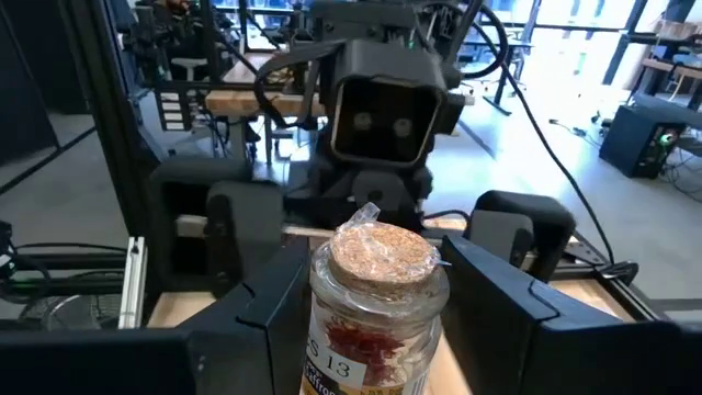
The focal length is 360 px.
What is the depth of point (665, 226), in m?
2.335
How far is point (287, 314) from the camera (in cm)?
7.3
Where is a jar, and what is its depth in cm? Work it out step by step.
Position in the image: (378, 281)
Edges: (313, 297), (442, 306)
Span in pixels = √((442 − 313)² + (306 − 297)²) = 129 px
Actual span ≈ 3.1 cm
Depth = focal length × actual span / span in pixels = 360 × 3.1 / 129 = 8.7 cm
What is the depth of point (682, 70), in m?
2.801
